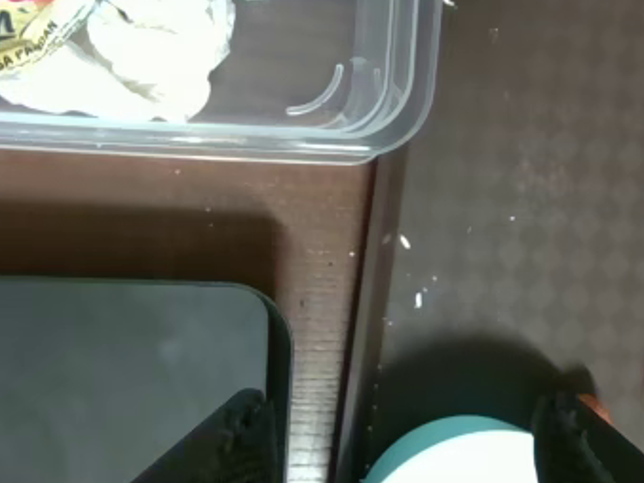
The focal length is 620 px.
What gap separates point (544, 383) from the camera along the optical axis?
28.8 cm

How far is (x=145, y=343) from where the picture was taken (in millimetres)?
276

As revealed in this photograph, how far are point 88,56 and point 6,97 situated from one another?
4.2 cm

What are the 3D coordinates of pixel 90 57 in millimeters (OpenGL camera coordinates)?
(-78, 62, -217)

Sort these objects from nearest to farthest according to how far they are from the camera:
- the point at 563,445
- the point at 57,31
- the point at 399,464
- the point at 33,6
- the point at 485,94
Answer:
the point at 563,445 → the point at 57,31 → the point at 33,6 → the point at 399,464 → the point at 485,94

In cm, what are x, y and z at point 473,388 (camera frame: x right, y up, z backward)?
(7.2, -6.9, -28.6)

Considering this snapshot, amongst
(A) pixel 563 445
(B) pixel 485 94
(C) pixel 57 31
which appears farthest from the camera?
(B) pixel 485 94

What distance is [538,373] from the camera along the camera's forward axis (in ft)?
0.943

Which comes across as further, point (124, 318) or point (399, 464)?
point (124, 318)

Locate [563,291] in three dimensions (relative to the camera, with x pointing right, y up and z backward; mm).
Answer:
(115, -24, -284)

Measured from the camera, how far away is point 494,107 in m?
0.273

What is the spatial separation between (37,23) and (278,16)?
0.331ft

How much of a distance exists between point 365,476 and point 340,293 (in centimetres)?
8.3

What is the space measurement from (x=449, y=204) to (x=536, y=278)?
0.182 feet

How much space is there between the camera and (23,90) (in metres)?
0.227

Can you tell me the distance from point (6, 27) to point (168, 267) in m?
0.112

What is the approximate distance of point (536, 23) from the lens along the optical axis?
27.0 centimetres

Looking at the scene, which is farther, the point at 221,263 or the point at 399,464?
the point at 221,263

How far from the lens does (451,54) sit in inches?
10.63

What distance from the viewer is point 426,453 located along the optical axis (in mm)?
248

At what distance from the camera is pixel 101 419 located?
279mm

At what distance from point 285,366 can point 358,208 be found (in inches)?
3.02
